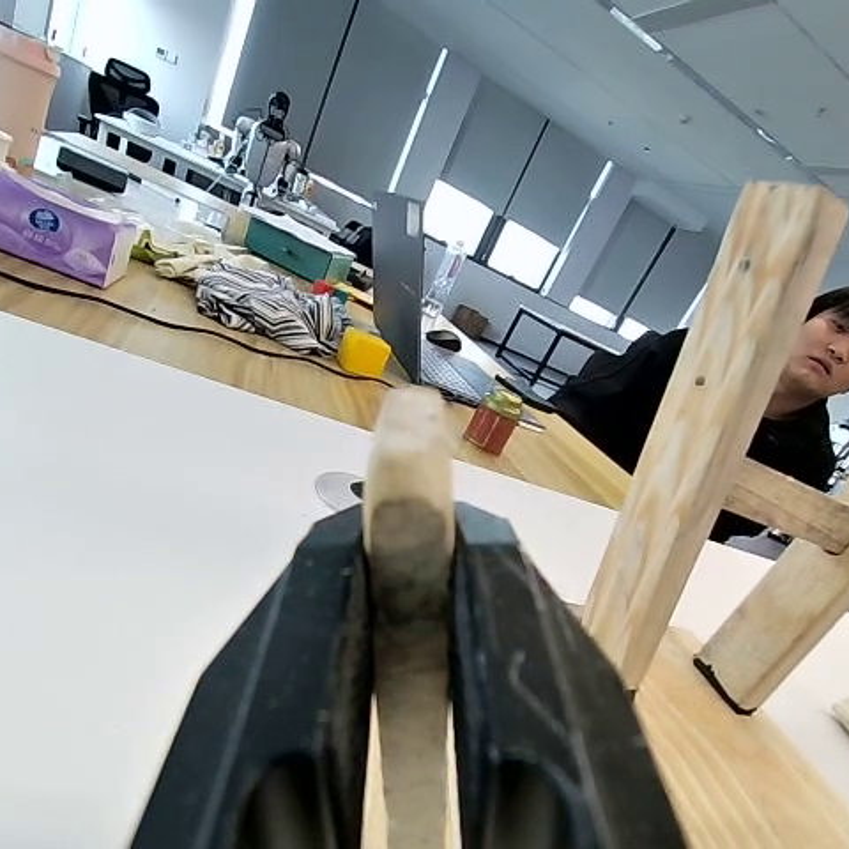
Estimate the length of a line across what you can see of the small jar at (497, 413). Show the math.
Actual span ≈ 7.6 cm
Edges: (479, 448), (510, 392)
Span in the image = √((510 − 479)² + (448 − 392)²) = 64 px
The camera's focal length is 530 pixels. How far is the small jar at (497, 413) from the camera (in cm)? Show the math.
Distance from the camera = focal length × actual span / span in the image = 530 × 7.6 / 64 = 62.9 cm
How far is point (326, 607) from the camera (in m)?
0.067
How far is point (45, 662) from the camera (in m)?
0.179
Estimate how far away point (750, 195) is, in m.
0.199
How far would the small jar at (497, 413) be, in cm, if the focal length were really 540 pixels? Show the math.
Distance from the camera = focal length × actual span / span in the image = 540 × 7.6 / 64 = 64.1 cm
